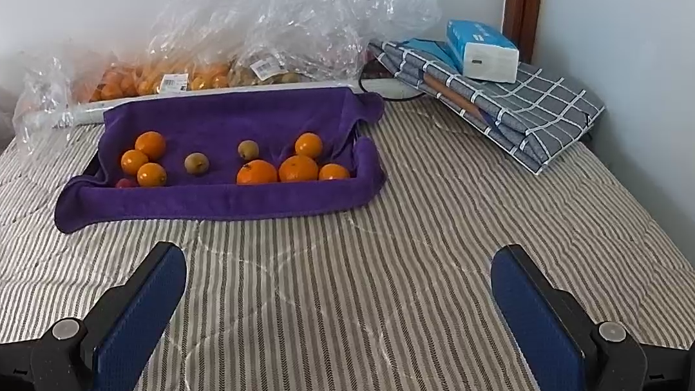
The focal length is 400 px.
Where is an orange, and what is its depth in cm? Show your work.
Location: (300, 167)
Edge pixels: (278, 169), (317, 167)
Size in pixels = √((317 − 278)² + (169 − 167)²) = 39 px
True size ≈ 4.0 cm
Distance from the camera = focal length × true size / size in pixels = 400 × 4.0 / 39 = 41.0 cm
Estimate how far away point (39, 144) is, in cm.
46.5
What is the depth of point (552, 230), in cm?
35.6
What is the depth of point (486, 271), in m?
0.321
